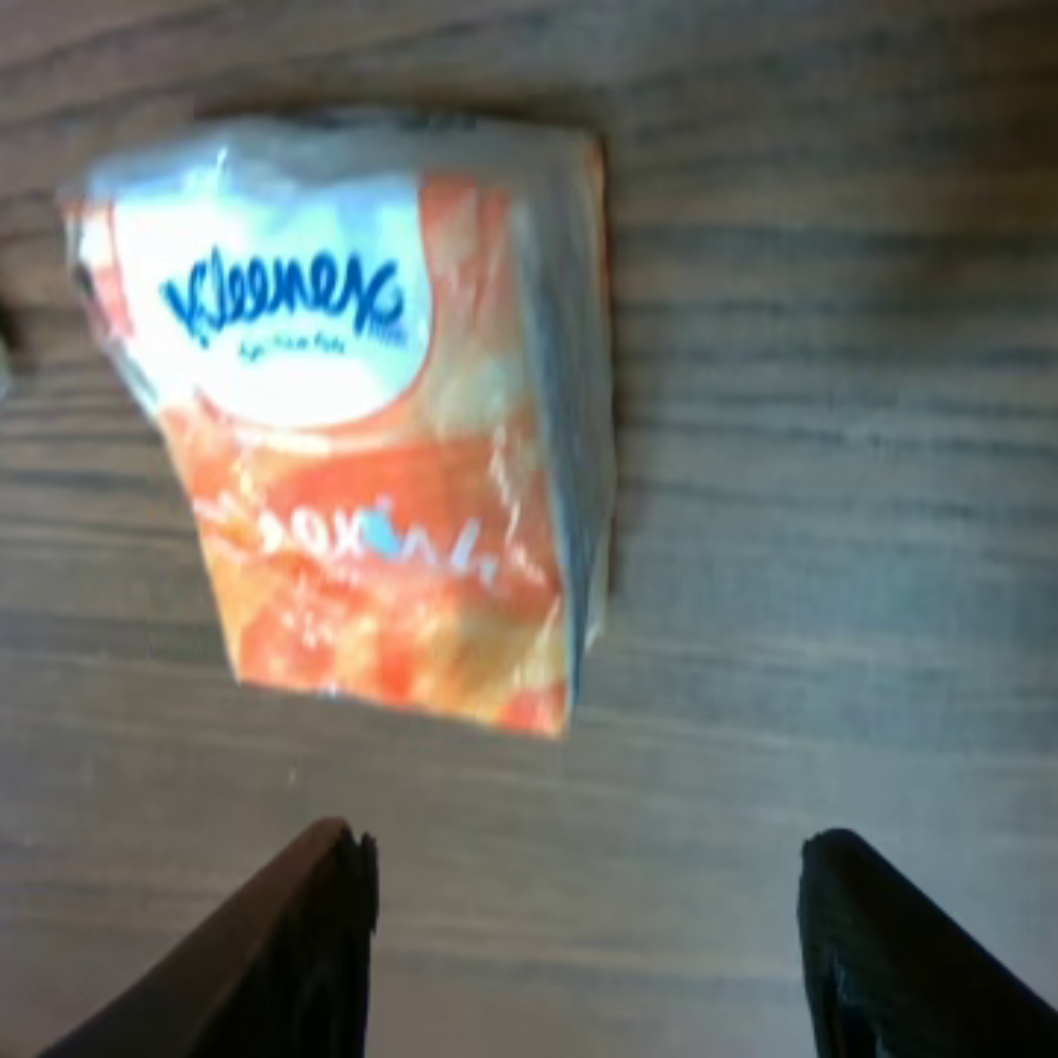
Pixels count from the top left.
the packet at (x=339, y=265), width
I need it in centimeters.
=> 5.1
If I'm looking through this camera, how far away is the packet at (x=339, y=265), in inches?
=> 3.6
